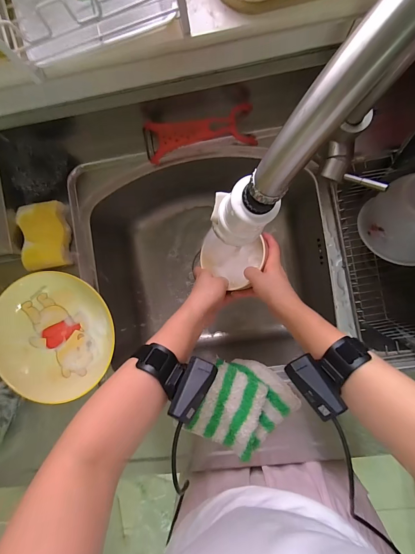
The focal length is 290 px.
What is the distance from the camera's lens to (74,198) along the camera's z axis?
48.5cm

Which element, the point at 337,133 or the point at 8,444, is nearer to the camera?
the point at 337,133

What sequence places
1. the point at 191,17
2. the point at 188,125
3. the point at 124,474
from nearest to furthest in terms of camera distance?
the point at 191,17, the point at 188,125, the point at 124,474

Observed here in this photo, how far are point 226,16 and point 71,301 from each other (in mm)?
435

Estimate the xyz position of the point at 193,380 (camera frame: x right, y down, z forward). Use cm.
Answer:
(-1.6, 11.8, 32.7)

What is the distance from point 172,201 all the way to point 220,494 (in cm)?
53.4

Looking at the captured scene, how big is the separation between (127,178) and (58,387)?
370mm

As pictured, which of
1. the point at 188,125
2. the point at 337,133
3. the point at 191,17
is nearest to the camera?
the point at 191,17

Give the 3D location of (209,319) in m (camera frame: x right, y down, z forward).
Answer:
(0.005, 0.100, 0.666)

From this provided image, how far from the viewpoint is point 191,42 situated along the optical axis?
320 millimetres

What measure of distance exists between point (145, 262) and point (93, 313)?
21.0cm

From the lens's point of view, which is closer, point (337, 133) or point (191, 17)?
point (191, 17)

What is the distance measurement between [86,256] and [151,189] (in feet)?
0.715

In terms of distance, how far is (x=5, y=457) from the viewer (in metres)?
0.551

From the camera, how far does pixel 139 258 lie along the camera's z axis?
646mm

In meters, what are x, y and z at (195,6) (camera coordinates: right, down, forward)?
(-0.013, -0.295, 0.312)

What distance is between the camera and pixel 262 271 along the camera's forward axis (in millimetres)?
422

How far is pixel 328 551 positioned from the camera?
9.04 inches

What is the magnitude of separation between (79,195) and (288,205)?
0.404 m

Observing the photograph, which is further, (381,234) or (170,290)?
(170,290)

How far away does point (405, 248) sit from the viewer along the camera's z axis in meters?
0.472

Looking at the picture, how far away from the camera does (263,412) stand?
44.7cm

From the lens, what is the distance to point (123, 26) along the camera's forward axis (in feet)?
0.973
